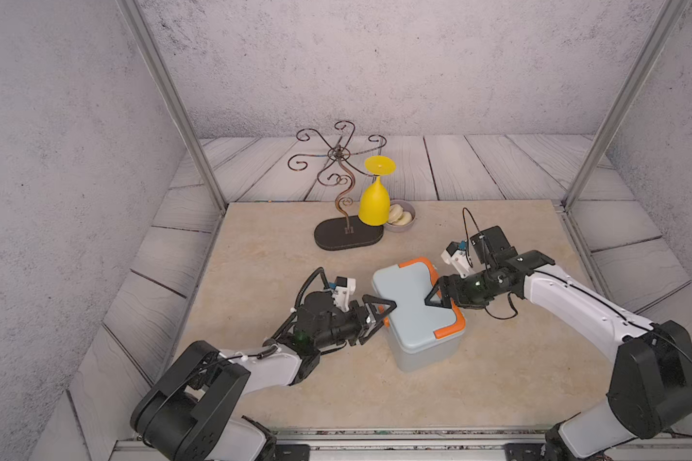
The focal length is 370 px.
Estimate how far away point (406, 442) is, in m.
0.78
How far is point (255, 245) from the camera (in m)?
1.14
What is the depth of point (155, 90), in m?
0.92
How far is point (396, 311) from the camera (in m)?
0.80
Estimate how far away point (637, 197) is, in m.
0.95
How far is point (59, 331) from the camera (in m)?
0.63
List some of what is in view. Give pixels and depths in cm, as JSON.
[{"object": "small grey bowl", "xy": [407, 207], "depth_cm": 114.1}, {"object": "dark metal scroll stand", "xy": [347, 233], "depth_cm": 113.4}, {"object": "yellow plastic goblet", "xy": [373, 207], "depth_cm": 92.9}, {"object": "beige food pieces in bowl", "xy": [398, 216], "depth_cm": 111.5}]
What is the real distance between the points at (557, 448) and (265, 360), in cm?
53.7
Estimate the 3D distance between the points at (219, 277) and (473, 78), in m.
0.89
